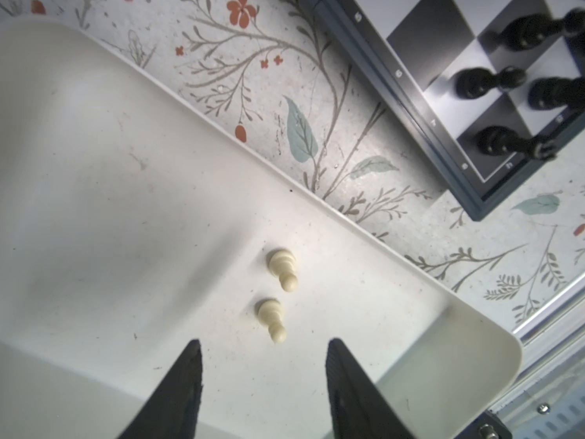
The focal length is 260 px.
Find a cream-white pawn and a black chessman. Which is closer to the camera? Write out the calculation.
Cream-white pawn: at (269, 314), depth ≈ 15.2 cm
Black chessman: at (476, 81), depth ≈ 10.8 cm
Comparison: 10.8 < 15.2
Closer to the camera: black chessman
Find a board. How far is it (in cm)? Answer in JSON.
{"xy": [416, 24], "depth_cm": 10.5}
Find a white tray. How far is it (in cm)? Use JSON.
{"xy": [108, 219], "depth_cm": 13.9}
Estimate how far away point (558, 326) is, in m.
0.192
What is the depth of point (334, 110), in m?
0.133
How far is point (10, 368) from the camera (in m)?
0.152
